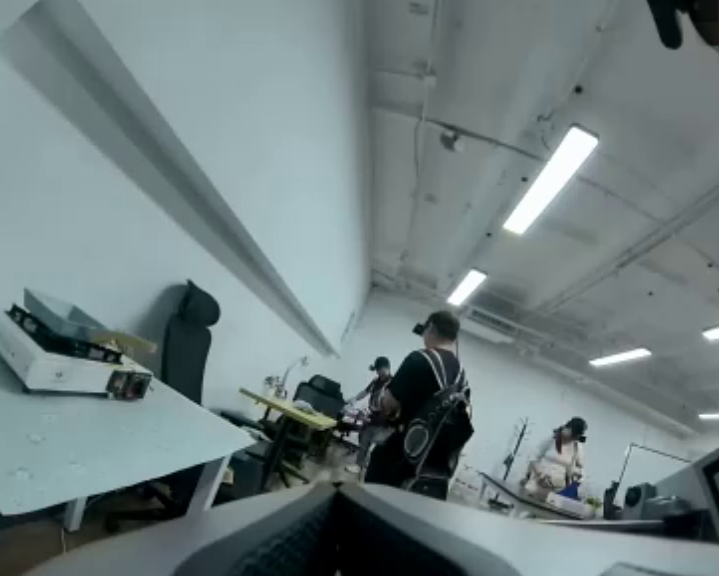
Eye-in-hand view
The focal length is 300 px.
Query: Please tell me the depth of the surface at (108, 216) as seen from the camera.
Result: 777 millimeters
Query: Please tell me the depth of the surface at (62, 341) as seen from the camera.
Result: 423 millimeters
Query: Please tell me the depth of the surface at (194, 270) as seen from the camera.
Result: 1276 millimeters
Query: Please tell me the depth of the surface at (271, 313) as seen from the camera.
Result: 2279 millimeters
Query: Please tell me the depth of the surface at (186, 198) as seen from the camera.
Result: 1099 millimeters
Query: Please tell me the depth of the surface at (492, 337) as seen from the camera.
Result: 4941 millimeters
